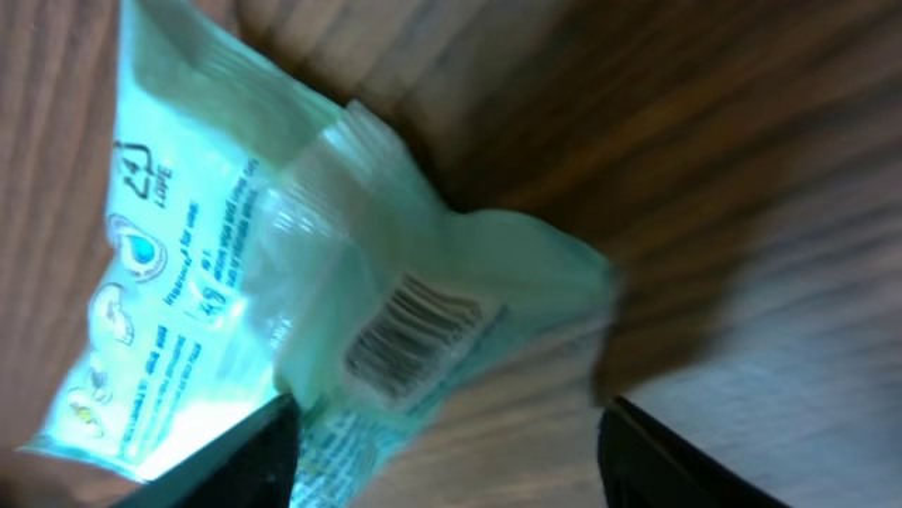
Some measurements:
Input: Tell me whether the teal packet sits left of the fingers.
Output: Yes
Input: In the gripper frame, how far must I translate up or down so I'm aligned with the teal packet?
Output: 30 mm up
